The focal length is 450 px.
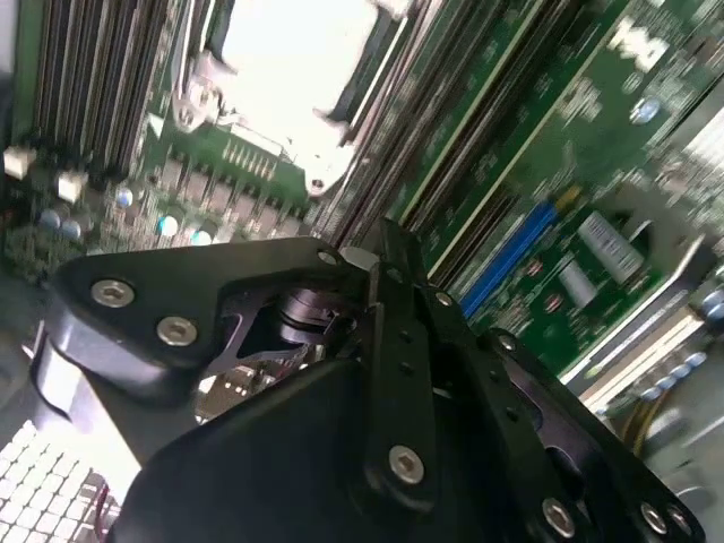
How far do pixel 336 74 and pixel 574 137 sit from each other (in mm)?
92

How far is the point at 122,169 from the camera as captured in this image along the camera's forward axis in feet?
0.597

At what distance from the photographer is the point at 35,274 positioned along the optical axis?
0.216 meters

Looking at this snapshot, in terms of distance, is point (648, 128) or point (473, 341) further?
point (648, 128)

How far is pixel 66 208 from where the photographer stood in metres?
0.195

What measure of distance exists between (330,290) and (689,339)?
0.190 metres

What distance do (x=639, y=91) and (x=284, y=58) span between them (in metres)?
0.126

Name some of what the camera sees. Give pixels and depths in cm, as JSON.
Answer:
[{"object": "socket", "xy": [296, 62], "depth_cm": 15.3}]

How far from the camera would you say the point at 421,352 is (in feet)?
0.310

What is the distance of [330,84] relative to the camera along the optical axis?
0.156 metres

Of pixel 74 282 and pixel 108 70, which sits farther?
pixel 108 70

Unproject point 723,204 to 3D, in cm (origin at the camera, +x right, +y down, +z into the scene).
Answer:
(14.6, -2.6, 17.8)

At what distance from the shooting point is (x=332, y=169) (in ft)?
0.581

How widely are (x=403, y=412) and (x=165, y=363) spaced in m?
0.039

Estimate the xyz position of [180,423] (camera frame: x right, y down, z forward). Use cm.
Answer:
(-2.9, 2.5, 7.2)

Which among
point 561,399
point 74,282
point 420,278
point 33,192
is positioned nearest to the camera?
point 74,282

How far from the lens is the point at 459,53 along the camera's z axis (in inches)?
6.02

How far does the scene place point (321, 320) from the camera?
0.384 feet
